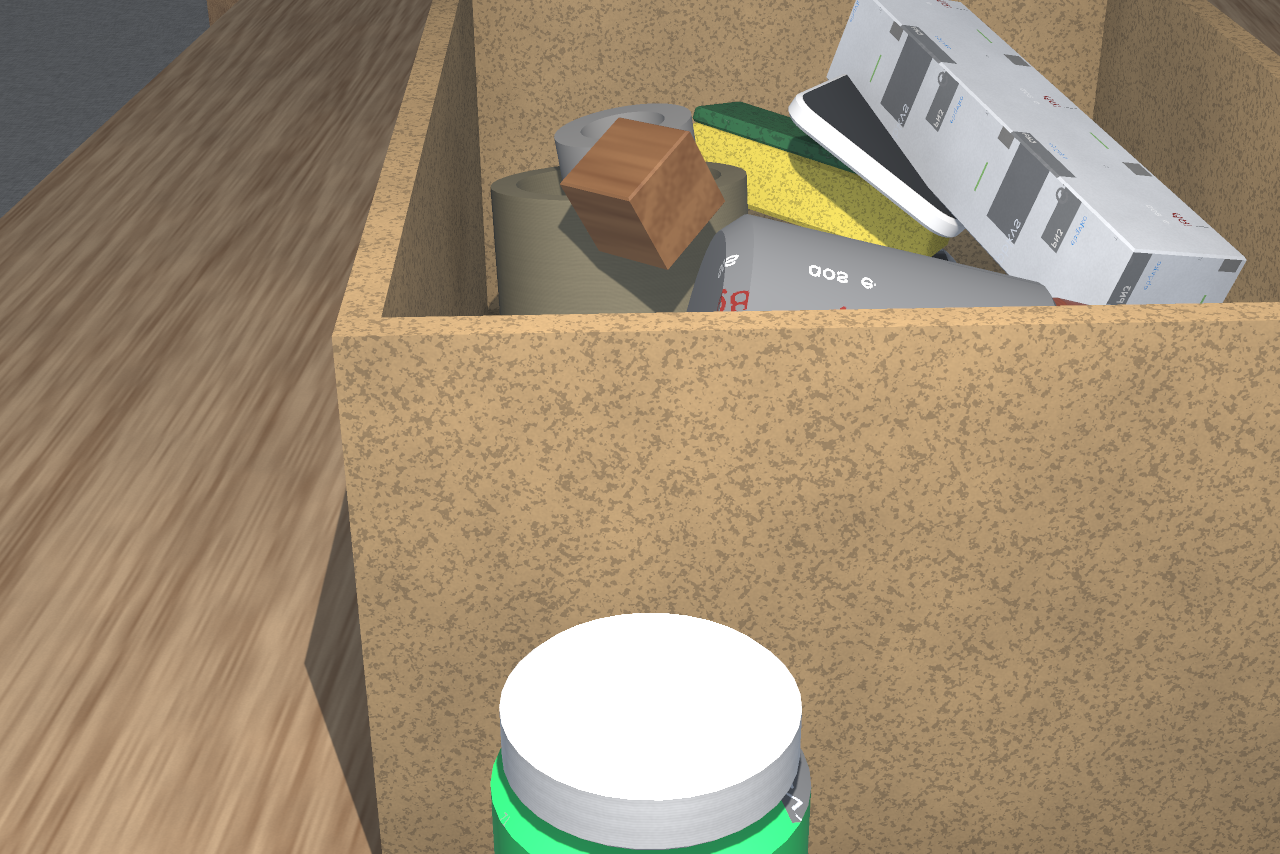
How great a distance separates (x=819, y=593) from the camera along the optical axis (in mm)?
432

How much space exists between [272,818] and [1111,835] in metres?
0.239

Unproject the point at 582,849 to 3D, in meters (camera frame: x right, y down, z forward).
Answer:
(-0.010, 0.076, 0.307)

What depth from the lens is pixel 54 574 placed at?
619mm

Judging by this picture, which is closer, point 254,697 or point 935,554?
point 935,554

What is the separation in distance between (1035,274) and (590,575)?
214 mm

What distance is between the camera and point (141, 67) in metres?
3.359

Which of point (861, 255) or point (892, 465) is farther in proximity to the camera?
point (861, 255)

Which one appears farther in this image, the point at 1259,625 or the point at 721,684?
the point at 1259,625

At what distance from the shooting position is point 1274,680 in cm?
45.0

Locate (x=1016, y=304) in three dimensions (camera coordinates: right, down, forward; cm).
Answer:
(10.2, -3.3, 46.6)

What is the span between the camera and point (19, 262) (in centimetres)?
88.0

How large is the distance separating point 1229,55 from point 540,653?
1.328 ft

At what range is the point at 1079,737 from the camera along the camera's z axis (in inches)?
17.97

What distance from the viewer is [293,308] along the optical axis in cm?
82.7

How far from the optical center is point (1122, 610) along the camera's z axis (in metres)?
0.438

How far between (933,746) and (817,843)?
0.144ft
